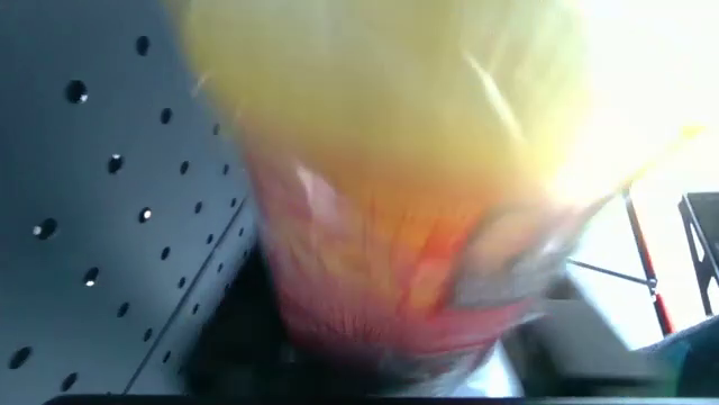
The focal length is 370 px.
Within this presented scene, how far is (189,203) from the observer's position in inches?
5.70

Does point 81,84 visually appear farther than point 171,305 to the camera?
No

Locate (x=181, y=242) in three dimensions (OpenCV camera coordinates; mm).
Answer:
(-71, 13, 146)

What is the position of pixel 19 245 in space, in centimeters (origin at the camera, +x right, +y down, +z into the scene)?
(-7.5, 0.8, 8.1)

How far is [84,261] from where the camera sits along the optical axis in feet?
0.327

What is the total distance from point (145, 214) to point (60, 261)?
0.031 metres

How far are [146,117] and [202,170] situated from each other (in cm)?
4.1

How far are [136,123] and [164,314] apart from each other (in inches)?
3.23

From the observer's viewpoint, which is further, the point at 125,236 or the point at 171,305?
the point at 171,305

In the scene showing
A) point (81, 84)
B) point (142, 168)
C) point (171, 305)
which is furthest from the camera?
point (171, 305)

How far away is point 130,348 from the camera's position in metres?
0.133

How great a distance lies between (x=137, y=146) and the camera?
0.353 ft

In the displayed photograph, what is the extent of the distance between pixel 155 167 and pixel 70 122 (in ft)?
0.113

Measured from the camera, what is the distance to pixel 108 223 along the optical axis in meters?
0.105

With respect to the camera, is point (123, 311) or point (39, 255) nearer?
point (39, 255)

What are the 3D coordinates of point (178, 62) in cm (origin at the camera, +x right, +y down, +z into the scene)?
(-5.7, -4.6, 11.6)

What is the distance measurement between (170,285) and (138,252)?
3.1 cm

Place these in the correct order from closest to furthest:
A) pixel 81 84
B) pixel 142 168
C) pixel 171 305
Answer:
pixel 81 84 → pixel 142 168 → pixel 171 305

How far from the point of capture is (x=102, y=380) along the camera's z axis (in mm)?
122

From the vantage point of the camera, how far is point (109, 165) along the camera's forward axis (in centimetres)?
9.9

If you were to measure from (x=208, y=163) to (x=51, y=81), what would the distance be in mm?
73

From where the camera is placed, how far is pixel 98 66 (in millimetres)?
87

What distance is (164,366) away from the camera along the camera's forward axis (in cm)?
16.3
